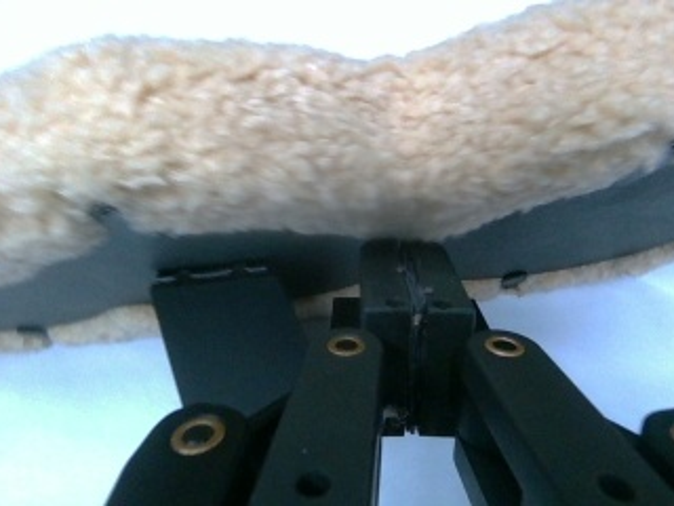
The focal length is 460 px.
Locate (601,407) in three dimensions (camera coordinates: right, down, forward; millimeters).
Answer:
(90, 53, 152)

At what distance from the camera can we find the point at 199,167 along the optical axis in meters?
0.074

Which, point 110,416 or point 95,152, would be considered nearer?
point 95,152

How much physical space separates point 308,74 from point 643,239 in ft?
0.446

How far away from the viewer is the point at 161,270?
126 mm

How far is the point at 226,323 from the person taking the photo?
0.376 feet

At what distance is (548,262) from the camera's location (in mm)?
163

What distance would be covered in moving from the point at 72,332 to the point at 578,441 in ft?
0.598

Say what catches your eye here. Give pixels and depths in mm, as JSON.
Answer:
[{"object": "fleece", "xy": [329, 135], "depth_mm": 76}]

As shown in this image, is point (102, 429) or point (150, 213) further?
point (102, 429)

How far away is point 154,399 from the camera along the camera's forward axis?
169 millimetres

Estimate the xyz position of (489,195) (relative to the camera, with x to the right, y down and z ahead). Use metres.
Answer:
(0.028, -0.011, 0.083)

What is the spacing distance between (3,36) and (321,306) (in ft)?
1.003

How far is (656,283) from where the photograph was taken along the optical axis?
6.79 inches

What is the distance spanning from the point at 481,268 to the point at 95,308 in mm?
138

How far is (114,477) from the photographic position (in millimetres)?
156

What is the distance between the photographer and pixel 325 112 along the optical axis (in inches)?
2.97

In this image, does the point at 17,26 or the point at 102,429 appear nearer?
the point at 102,429
